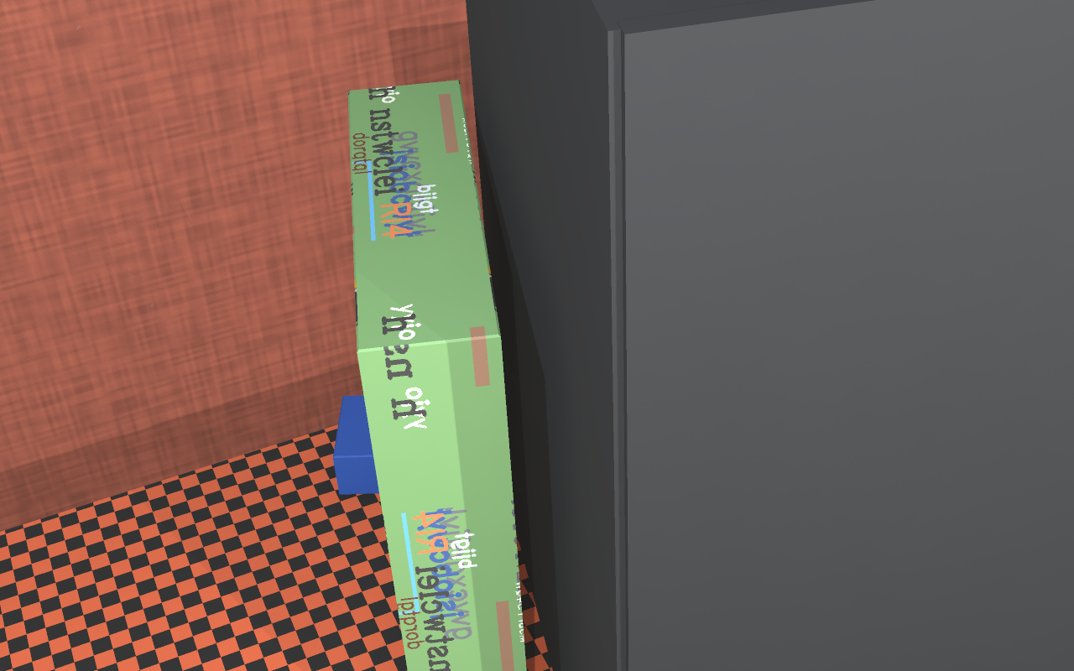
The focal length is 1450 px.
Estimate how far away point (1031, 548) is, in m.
0.540
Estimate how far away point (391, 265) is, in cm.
57.1
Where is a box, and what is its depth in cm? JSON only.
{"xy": [434, 378], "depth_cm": 54.3}
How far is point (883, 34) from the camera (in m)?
0.388
